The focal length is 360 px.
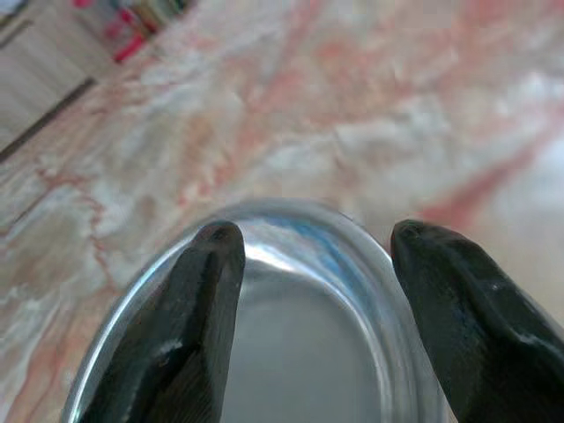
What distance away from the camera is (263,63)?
0.374m

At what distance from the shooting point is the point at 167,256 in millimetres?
193

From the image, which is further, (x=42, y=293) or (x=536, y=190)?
(x=42, y=293)

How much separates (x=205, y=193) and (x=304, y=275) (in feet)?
0.452

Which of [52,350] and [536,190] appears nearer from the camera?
[536,190]

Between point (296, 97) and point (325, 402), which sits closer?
point (325, 402)

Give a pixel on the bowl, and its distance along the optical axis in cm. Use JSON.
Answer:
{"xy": [291, 345], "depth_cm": 16.6}

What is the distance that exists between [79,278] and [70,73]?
2.409 ft

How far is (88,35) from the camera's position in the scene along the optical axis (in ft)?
3.127

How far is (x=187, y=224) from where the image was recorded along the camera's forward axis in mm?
280

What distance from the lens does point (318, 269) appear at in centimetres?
18.1

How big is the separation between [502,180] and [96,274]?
1.018 feet

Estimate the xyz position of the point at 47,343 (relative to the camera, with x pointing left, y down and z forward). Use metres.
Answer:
(0.191, 0.111, 0.292)

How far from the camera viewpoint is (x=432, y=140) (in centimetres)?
20.3

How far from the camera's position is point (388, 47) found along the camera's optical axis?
274mm

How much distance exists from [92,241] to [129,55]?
0.872 metres

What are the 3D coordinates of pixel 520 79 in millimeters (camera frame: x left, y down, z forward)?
(-131, -70, 195)

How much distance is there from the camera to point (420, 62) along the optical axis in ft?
0.803
